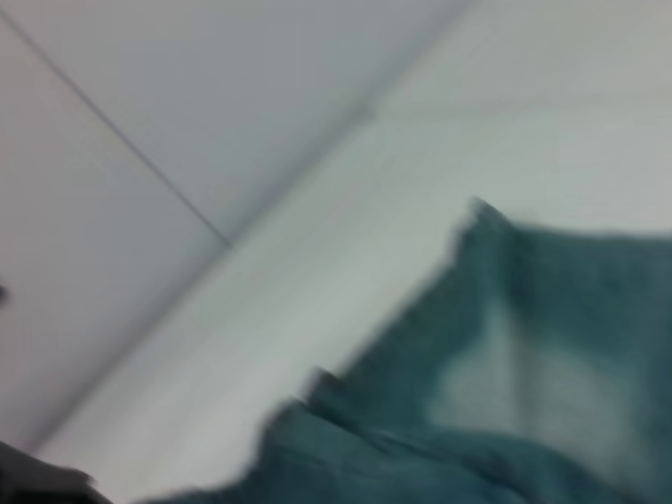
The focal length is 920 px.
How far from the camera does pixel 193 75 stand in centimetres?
89.1

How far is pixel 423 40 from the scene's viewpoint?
99.7cm

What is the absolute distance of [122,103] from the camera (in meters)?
0.866

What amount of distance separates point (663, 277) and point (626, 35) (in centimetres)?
31.4

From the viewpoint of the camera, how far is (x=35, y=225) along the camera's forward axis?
2.787 ft

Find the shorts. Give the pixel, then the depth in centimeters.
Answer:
[608,413], 40.7 centimeters

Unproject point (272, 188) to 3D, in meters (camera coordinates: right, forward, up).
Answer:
(-0.065, 0.949, 0.065)

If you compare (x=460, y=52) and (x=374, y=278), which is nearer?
(x=374, y=278)

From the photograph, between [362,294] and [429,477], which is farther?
[362,294]

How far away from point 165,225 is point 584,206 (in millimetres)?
471

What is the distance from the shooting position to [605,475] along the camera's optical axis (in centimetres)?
38.3

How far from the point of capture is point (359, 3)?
955 millimetres

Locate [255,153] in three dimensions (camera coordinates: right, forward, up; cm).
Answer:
(-8.0, 93.4, 9.9)

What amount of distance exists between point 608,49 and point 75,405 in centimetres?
57.6

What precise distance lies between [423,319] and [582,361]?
0.140 metres

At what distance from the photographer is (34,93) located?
83.0cm

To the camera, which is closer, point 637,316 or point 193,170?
point 637,316

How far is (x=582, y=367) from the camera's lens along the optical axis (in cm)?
44.1
